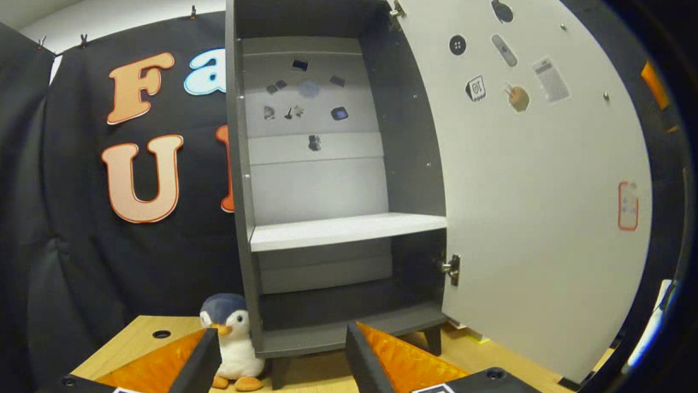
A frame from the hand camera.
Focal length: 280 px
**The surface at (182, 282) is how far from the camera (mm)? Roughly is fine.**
751 millimetres

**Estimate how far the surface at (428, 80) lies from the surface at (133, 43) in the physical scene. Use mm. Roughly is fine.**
1144 millimetres

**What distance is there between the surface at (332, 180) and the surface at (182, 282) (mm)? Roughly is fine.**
617 millimetres

